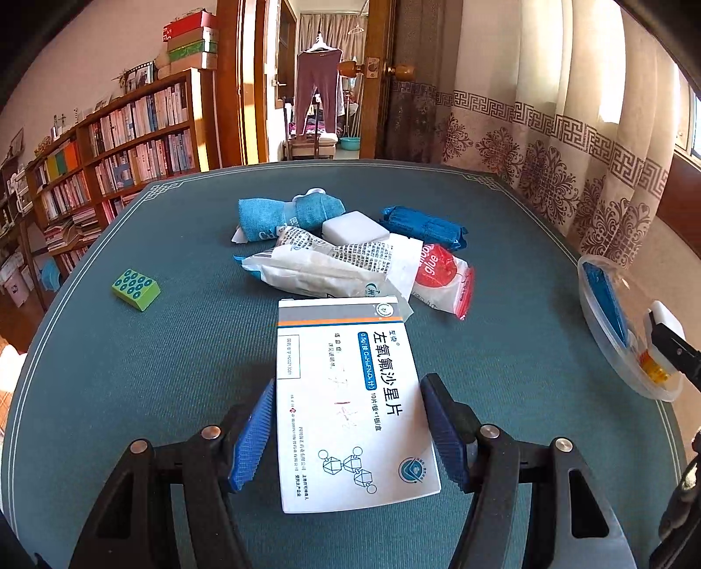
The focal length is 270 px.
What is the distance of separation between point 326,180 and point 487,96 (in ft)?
1.665

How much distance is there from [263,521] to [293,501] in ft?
0.181

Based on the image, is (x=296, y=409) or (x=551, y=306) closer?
(x=296, y=409)

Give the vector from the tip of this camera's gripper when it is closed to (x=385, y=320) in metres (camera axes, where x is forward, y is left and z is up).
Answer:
(0.003, -0.016, 0.029)

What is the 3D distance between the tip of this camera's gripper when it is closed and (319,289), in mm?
86

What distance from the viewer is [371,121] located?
523 millimetres

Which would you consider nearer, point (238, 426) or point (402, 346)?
point (238, 426)

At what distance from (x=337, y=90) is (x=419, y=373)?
2.667 meters

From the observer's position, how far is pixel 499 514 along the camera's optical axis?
0.140ft

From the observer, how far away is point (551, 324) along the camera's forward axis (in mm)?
212

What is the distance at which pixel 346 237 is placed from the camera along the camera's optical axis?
232 mm

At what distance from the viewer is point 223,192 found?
35.8 centimetres

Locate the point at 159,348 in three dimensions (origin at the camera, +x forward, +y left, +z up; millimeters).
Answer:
(174, 154, -31)

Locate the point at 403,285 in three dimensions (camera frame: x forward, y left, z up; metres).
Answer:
(0.206, -0.039, 0.018)

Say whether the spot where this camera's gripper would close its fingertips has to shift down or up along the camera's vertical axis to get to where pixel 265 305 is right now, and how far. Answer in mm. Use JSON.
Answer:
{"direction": "up", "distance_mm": 38}

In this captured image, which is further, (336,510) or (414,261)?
(414,261)

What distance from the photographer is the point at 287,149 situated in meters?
2.725

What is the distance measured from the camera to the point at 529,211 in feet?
1.281

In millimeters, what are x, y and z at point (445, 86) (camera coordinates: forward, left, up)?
(619, -304, 729)

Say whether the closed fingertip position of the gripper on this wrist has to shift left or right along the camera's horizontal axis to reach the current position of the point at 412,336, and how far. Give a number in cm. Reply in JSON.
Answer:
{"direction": "right", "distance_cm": 4.5}

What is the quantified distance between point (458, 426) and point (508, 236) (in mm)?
327

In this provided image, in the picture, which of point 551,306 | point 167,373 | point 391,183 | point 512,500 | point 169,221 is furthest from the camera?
point 391,183

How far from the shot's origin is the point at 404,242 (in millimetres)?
200

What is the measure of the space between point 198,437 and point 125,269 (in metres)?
0.291

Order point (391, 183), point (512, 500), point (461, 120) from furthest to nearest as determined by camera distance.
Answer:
point (461, 120), point (391, 183), point (512, 500)

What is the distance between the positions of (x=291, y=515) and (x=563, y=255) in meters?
0.438

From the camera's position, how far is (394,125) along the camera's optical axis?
754 mm
